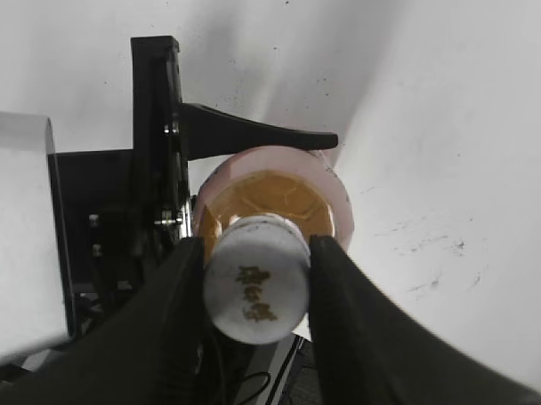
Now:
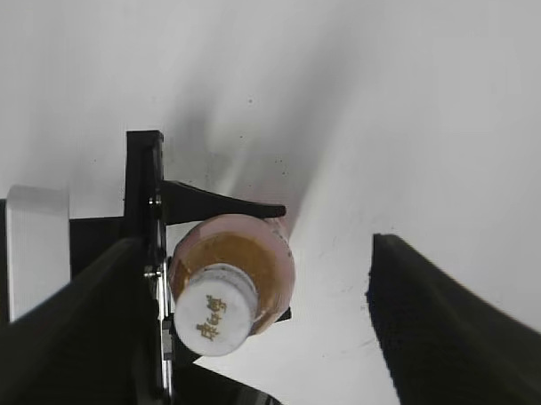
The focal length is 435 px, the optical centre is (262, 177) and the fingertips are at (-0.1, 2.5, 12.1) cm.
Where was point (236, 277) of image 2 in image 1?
[283, 233]
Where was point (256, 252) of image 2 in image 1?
[306, 199]
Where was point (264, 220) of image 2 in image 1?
[311, 153]
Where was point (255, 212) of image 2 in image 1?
[299, 143]
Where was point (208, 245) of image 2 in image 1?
[243, 188]
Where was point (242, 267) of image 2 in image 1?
[288, 218]
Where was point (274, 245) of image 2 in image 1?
[329, 187]
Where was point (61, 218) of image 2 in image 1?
[37, 154]
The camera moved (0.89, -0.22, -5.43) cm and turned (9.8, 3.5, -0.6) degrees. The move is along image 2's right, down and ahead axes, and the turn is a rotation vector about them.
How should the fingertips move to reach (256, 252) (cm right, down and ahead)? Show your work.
In image 1: (306, 199)
Lens distortion: small
Without the rotation = (306, 199) rotated by (-9.8, -3.5, 0.6) degrees = (279, 275)
Parallax in x = 279 − 256 = 23 px
Pixels from centre = 279 − 262 = 17 px
Depth = (focal length × move right − pixels from centre × move ahead) ÷ parallax = (435 × 0.89 − 17 × (-5.43)) ÷ 23 = (387.15 − (-92.31)) ÷ 23 = 479.46 ÷ 23 = 20.8 cm
Right of the camera = (x − centre x) × depth ÷ focal length = (256 − 262) × 20.8 ÷ 435 = -0.3 cm
Down from the camera = (y − centre y) × depth ÷ focal length = (252 − 177) × 20.8 ÷ 435 = 3.6 cm
Offset = (right, down, depth) − fingertips = (-0.3, 3.6, 20.8) − (-0.1, 2.5, 12.1) = (-0.2, 1.1, 8.7) cm
If I closed now, would that point be between the fingertips? no
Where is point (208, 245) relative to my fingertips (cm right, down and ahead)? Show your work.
In image 1: (243, 188)
Lens distortion: small
Without the rotation = (243, 188) rotated by (-9.8, -3.5, 0.6) degrees = (215, 263)
Parallax in y = 263 − 245 = 18 px
Pixels from centre = 263 − 177 = 86 px
Depth = (focal length × move down − pixels from centre × move ahead) ÷ parallax = (435 × (-0.22) − 86 × (-5.43)) ÷ 18 = (-95.7 − (-466.98)) ÷ 18 = 371.28 ÷ 18 = 20.6 cm
Right of the camera = (x − centre x) × depth ÷ focal length = (208 − 262) × 20.6 ÷ 435 = -2.6 cm
Down from the camera = (y − centre y) × depth ÷ focal length = (245 − 177) × 20.6 ÷ 435 = 3.2 cm
Offset = (right, down, depth) − fingertips = (-2.6, 3.2, 20.6) − (-0.1, 2.5, 12.1) = (-2.5, 0.7, 8.5) cm
If I closed now, would that point be between the fingertips? no
